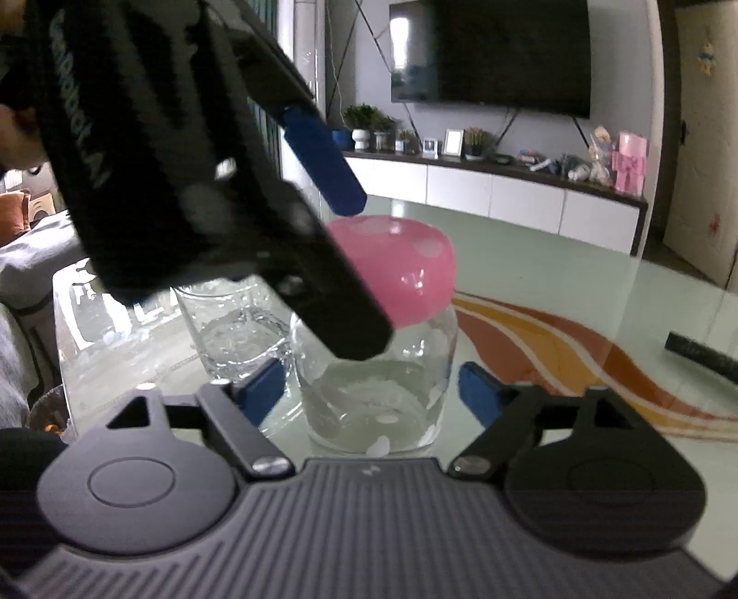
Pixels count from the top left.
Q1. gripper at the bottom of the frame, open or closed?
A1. open, fingers apart

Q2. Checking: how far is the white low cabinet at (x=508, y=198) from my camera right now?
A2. 1.52 meters.

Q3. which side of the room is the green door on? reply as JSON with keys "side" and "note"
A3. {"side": "right", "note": "the door is off-white, not green"}

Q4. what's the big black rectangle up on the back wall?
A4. It's a flat-screen TV mounted on the wall.

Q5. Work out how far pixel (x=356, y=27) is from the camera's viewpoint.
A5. 1.93 meters.

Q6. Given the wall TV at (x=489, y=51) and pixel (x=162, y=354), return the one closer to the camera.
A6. Pixel (x=162, y=354).

